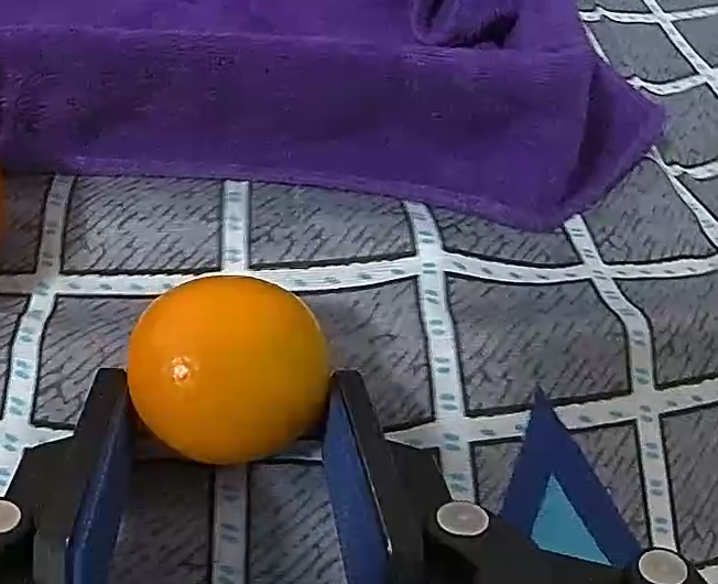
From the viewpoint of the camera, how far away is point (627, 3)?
233 millimetres

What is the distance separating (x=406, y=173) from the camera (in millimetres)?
153

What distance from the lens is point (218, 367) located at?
10.0 cm

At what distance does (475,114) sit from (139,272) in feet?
0.265

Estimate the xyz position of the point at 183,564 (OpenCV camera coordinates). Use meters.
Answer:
(-0.028, 0.047, 0.107)

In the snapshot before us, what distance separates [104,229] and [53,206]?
0.015 meters

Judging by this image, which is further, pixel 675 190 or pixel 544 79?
pixel 675 190

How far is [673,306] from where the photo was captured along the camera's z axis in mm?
143

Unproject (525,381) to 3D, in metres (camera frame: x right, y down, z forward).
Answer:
(0.033, 0.018, 0.131)

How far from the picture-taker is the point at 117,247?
14.2 centimetres

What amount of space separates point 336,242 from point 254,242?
18 mm

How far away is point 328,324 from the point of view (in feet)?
0.451

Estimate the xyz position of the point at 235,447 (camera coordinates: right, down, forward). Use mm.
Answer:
(-18, 24, 102)

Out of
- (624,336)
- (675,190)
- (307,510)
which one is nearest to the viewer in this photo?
(307,510)

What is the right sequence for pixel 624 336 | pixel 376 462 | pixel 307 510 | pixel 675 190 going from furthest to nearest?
pixel 675 190
pixel 624 336
pixel 307 510
pixel 376 462

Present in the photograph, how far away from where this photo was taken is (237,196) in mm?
152

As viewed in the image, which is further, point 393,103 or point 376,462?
point 393,103

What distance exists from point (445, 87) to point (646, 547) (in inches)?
4.06

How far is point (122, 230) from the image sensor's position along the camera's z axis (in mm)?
144

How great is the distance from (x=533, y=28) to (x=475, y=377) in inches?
3.69

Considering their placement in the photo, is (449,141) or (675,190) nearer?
(449,141)

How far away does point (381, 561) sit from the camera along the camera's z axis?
0.249 ft

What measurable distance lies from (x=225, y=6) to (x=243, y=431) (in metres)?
0.146
